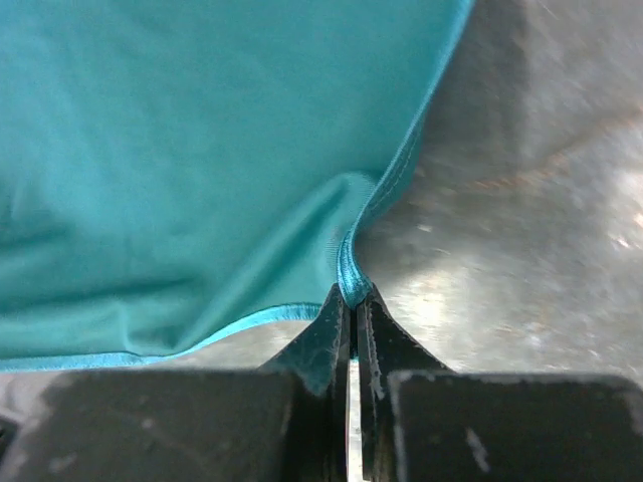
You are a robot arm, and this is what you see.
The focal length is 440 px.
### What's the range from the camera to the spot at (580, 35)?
131 mm.

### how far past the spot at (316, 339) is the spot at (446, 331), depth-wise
91 mm.

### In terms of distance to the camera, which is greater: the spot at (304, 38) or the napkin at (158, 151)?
The napkin at (158, 151).

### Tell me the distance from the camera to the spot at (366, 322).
104 mm.

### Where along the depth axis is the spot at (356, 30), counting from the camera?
169 mm.

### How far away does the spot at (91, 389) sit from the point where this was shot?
35 mm.

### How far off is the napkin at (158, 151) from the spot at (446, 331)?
173 mm.

